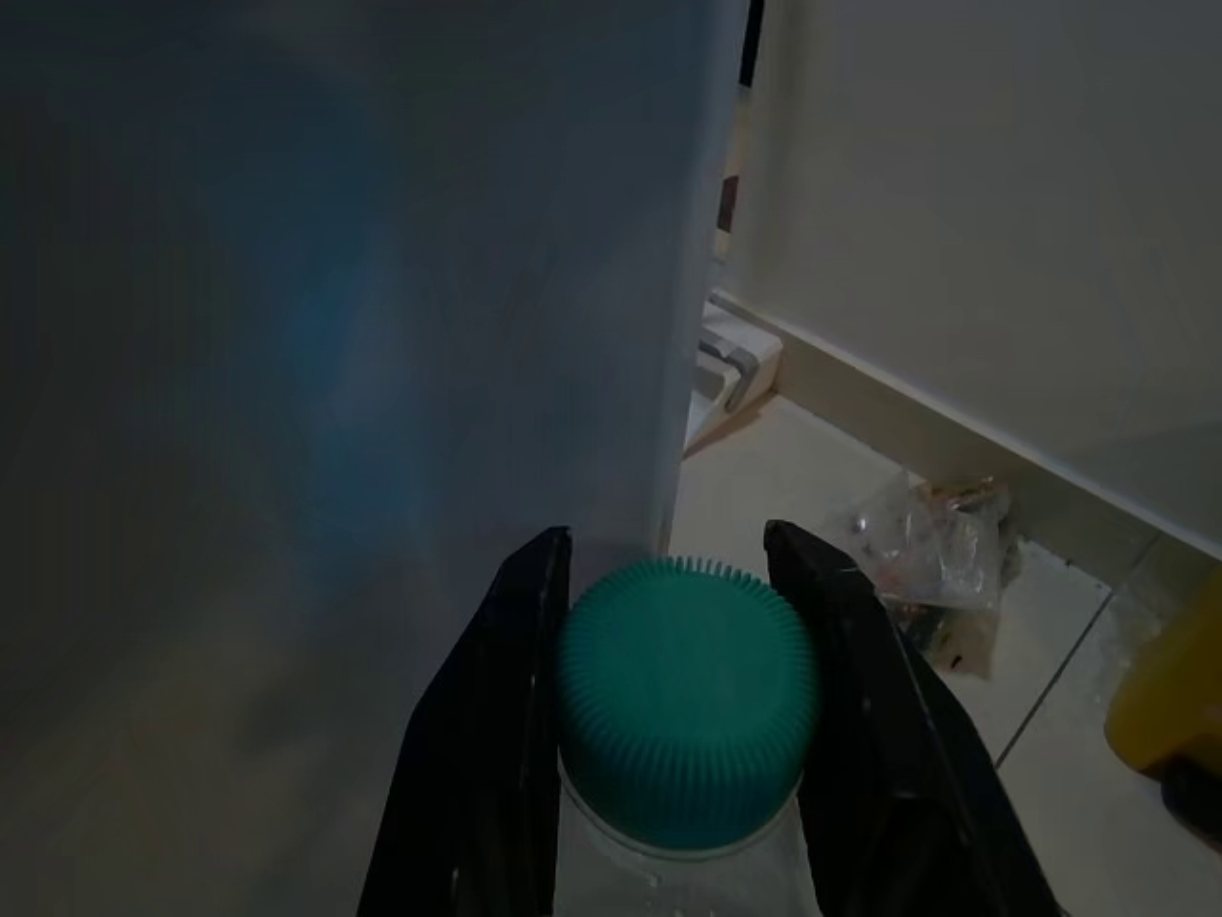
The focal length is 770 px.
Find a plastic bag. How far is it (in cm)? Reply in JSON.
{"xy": [927, 553], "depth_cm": 66.4}
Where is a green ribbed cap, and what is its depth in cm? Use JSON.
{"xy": [690, 686], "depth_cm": 7.6}
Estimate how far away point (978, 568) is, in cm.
65.4
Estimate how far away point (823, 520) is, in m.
0.803
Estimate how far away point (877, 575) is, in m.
0.666
